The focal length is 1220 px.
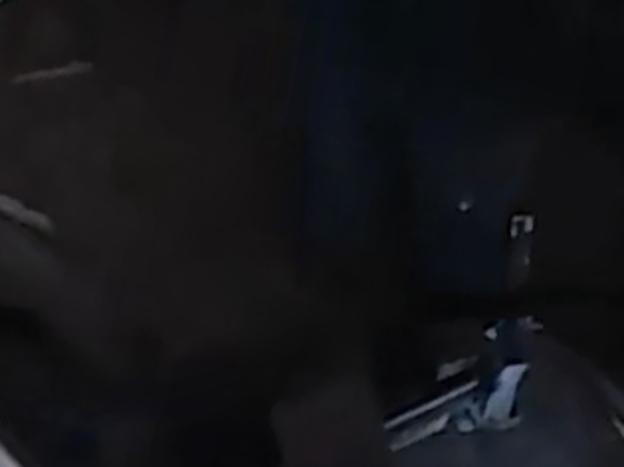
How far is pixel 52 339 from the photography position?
0.452 metres

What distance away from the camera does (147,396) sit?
18.75 inches

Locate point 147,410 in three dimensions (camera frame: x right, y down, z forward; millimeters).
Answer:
(-63, 69, 476)

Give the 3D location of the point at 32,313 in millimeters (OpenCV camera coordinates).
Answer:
(-99, 29, 442)

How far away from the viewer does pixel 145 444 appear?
479 millimetres

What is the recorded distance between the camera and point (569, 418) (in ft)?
1.579

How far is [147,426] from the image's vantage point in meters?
0.477

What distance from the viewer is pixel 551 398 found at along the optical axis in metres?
0.482

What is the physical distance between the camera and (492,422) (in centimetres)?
45.3

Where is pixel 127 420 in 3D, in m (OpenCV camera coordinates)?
(-0.071, 0.072, 0.474)

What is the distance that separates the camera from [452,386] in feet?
1.469

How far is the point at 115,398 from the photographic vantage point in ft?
1.549
